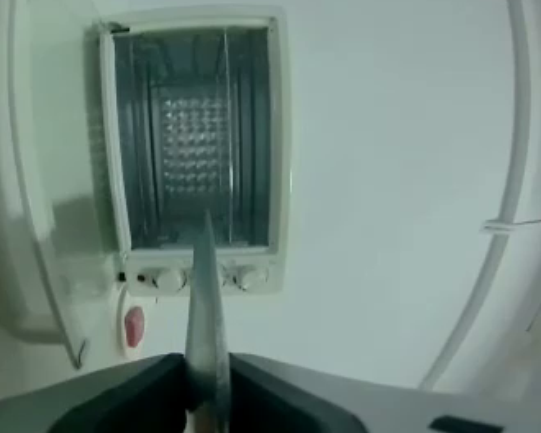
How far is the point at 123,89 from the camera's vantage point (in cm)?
29.8

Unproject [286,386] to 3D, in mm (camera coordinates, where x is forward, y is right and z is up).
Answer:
(73, 8, -55)

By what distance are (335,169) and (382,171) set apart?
0.153 m

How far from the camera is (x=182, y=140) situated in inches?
19.89

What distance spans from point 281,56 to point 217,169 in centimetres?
29.1

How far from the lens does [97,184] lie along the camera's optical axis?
0.909 feet

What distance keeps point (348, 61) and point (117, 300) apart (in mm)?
735

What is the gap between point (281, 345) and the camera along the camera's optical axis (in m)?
0.824

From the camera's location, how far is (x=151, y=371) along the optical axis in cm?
7.5

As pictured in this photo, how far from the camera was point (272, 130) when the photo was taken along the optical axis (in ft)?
1.104

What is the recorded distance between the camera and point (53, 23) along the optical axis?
149 mm

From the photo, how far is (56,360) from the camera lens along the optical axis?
0.151 m

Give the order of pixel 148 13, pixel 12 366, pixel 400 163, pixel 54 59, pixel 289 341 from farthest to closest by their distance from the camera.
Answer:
pixel 289 341 > pixel 400 163 > pixel 148 13 > pixel 54 59 > pixel 12 366

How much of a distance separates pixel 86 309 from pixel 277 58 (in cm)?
40.7

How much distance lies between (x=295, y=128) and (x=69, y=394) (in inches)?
24.72

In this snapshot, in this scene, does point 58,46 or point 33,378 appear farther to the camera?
point 58,46

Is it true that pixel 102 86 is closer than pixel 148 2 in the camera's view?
Yes

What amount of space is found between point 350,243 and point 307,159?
28.6 centimetres

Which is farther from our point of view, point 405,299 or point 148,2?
point 405,299

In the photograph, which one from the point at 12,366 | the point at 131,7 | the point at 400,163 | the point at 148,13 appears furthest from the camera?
the point at 400,163

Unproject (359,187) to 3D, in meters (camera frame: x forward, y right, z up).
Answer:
(0.702, 0.247, 0.079)

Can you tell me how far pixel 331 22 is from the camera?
54.7 centimetres

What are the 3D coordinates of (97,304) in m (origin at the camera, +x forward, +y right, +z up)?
(0.262, -0.224, -0.119)
